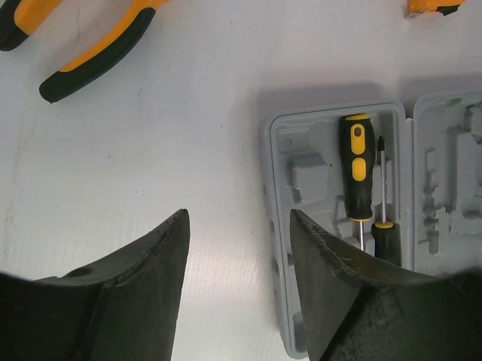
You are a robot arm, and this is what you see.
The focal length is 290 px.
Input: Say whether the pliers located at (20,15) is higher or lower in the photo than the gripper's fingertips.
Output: higher
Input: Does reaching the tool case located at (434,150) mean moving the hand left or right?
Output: right
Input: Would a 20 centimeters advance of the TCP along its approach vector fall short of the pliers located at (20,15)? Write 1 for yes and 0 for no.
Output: 0
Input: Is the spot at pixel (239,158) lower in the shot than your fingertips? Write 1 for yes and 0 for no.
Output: 0
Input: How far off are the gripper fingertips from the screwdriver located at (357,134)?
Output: approximately 12.5 centimeters
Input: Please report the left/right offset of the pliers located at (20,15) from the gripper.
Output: left 12.0 centimeters
